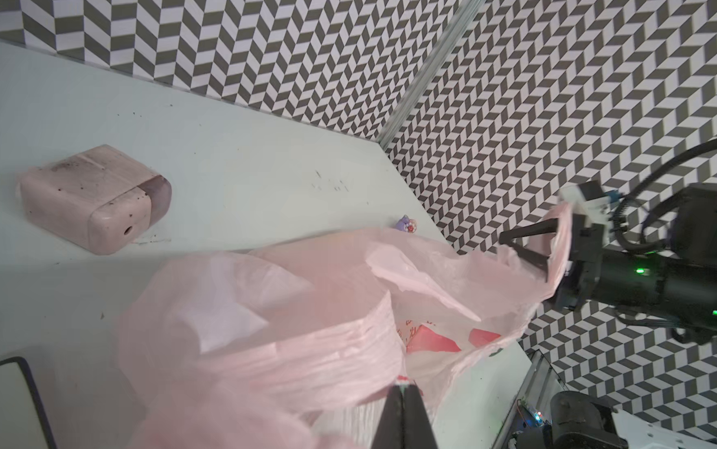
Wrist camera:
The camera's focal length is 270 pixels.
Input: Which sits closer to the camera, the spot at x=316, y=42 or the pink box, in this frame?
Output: The pink box
